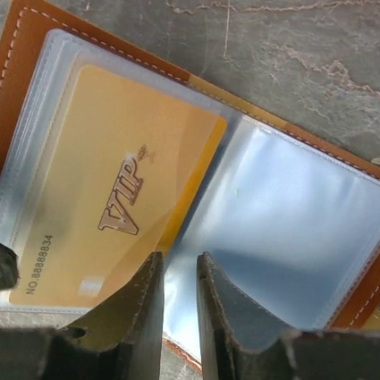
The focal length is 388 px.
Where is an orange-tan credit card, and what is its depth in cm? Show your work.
Location: (112, 198)
Endpoints: (66, 306), (152, 90)
Apparent size = √((152 - 66)² + (306 - 90)²) = 232 px
Actual size ≈ 8.5 cm
Distance = focal length · actual size / apparent size = 388 · 8.5 / 232 = 14.2 cm
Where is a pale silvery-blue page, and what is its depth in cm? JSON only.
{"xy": [290, 216], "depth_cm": 14.0}
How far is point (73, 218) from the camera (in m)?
0.130
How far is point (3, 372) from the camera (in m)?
0.032
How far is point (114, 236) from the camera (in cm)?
14.1
